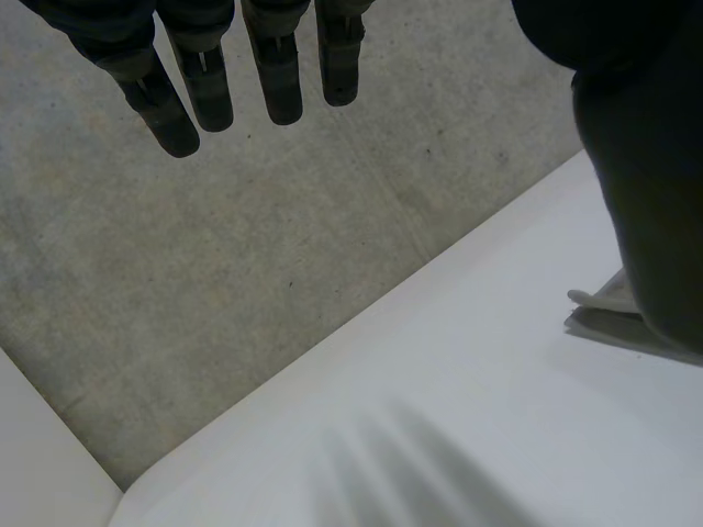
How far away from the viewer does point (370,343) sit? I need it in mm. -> About 526 mm from the camera.
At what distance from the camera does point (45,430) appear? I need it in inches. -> Maybe 20.7 in.
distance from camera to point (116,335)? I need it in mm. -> About 599 mm.
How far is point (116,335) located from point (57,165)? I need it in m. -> 0.244 m or so.
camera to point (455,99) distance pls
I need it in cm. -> 71.9 cm, roughly.
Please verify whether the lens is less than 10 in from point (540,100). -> no
